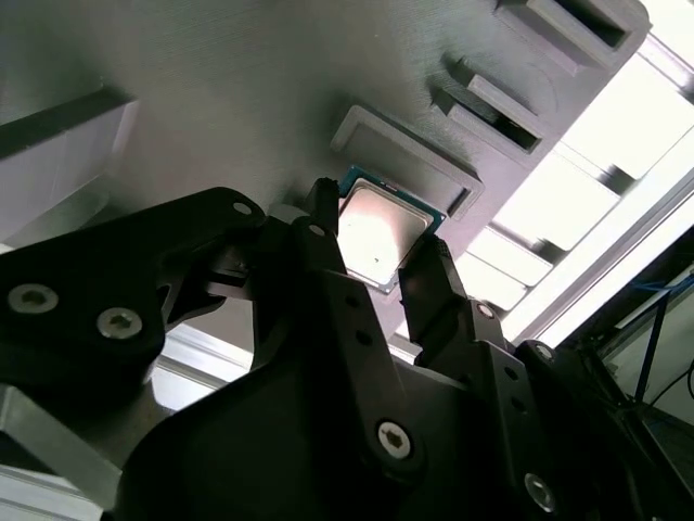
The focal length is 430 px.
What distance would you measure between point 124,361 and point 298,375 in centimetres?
2.8

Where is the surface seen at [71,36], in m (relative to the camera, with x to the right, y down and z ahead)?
(-0.094, -0.076, 0.146)

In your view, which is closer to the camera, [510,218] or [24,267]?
[24,267]

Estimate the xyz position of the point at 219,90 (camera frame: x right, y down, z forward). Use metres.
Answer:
(-0.046, -0.060, 0.154)

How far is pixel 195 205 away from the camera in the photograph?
10.6 cm

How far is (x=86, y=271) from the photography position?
75 mm

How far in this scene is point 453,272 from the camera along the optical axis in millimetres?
138

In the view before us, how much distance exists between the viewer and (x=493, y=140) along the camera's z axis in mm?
143

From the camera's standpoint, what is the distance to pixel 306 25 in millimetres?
143

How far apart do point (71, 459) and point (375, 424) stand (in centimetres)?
4.4

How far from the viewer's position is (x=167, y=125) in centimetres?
16.1

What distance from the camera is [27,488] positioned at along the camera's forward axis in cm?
30.1

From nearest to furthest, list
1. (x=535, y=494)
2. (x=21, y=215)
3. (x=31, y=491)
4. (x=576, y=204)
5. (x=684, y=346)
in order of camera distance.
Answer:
1. (x=535, y=494)
2. (x=21, y=215)
3. (x=576, y=204)
4. (x=31, y=491)
5. (x=684, y=346)

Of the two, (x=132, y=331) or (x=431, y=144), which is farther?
(x=431, y=144)

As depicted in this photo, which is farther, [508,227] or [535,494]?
[508,227]

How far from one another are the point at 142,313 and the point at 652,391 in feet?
5.103

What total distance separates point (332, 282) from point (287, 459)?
0.039 meters

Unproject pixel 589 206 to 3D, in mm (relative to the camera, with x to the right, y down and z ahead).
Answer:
(104, -22, 182)

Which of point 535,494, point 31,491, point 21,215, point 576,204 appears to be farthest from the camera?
point 31,491

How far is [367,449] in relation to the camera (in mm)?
59

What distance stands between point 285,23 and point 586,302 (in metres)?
0.182

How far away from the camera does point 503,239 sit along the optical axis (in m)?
0.191

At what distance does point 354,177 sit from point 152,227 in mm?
74
